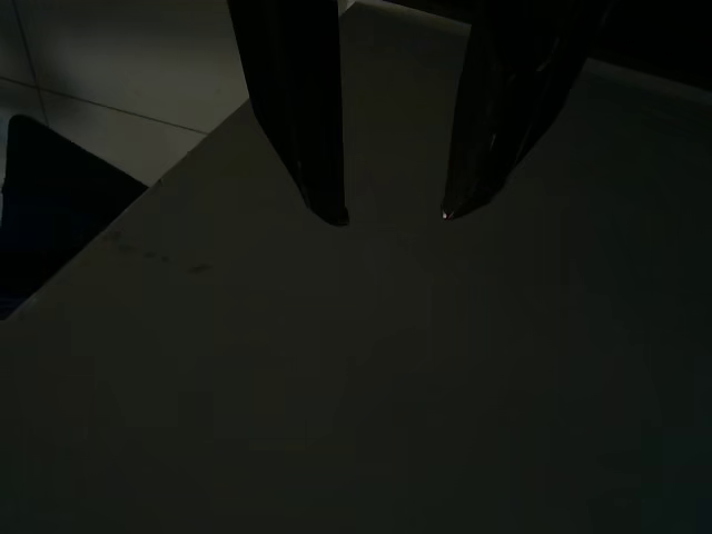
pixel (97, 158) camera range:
846 mm
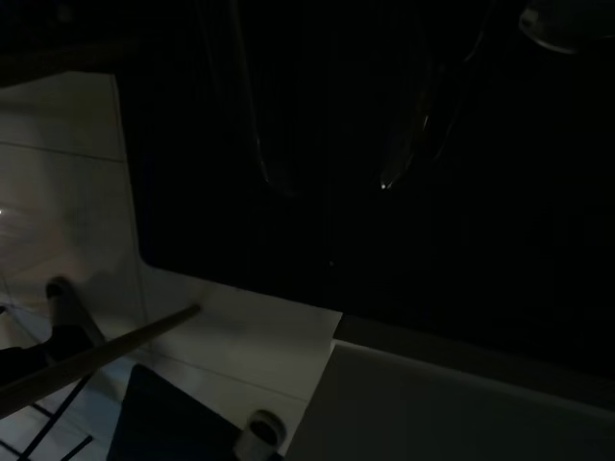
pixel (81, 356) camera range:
682 mm
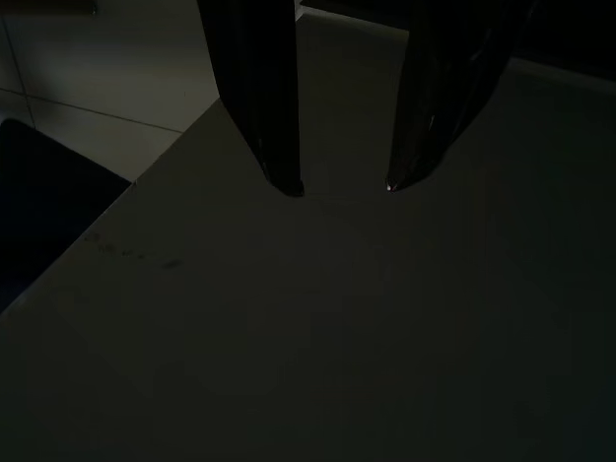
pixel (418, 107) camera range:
81 mm
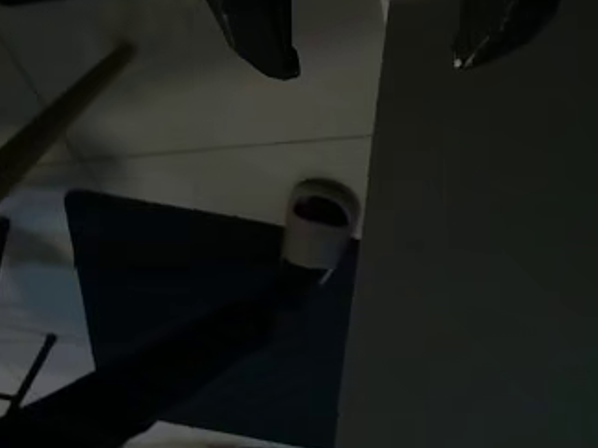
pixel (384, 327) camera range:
487 mm
